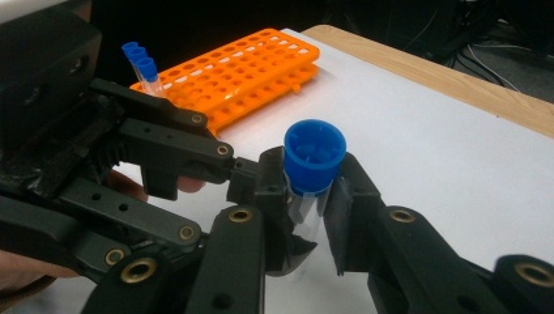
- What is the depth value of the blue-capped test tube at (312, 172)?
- approx. 7.9 cm
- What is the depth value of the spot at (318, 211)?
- approx. 9.1 cm
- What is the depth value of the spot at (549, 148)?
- approx. 28.7 cm
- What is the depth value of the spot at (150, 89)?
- approx. 29.1 cm
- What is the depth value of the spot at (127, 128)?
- approx. 12.1 cm
